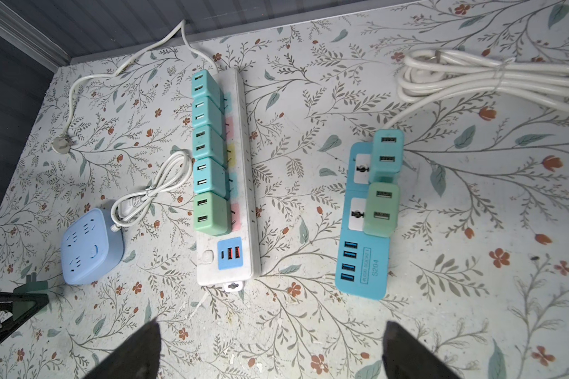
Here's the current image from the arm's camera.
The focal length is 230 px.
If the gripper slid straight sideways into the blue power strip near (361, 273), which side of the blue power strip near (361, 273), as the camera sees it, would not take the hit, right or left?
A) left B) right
B
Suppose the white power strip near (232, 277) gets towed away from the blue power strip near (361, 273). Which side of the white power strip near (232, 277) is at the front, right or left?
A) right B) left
B
